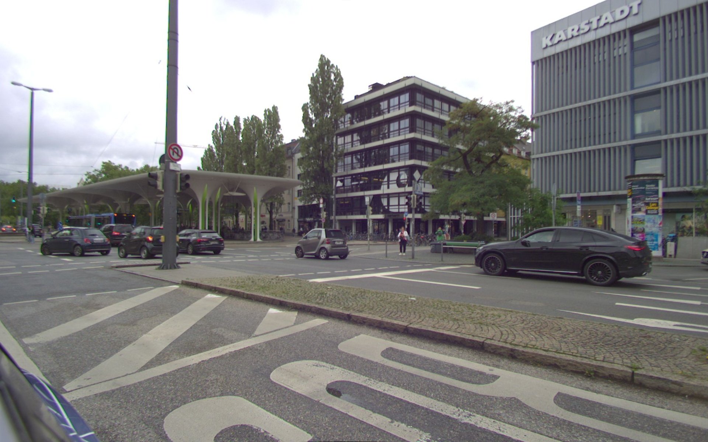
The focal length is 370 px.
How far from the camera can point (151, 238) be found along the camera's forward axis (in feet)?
56.1

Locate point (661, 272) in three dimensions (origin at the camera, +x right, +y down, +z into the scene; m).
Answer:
(7.63, 1.25, 8.98)

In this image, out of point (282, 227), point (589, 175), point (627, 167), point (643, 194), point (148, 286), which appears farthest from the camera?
point (282, 227)

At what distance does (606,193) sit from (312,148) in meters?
37.7

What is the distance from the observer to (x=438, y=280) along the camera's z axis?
34.3 ft

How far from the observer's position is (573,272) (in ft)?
33.6

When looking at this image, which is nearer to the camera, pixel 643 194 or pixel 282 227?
pixel 643 194

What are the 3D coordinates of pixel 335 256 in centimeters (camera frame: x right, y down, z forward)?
(-64, 174, 1760)

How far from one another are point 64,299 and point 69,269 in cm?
679

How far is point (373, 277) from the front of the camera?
11.0 m

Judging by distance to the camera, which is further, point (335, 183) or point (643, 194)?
point (335, 183)

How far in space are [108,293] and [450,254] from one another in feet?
59.1

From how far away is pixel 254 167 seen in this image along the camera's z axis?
255 feet

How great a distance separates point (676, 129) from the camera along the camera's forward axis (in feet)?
90.4

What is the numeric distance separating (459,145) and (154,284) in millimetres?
21134

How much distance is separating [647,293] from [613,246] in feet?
4.58

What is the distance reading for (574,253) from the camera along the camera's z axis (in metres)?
10.3

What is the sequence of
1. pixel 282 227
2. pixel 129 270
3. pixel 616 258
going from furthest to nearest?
pixel 282 227
pixel 129 270
pixel 616 258

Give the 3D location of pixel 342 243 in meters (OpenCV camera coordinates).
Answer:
(-0.32, 1.12, 17.78)

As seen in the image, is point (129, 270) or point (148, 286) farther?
point (129, 270)

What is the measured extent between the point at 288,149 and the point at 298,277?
226 feet

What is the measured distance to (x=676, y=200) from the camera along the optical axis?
92.2 ft

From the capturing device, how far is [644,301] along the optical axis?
7.48 m
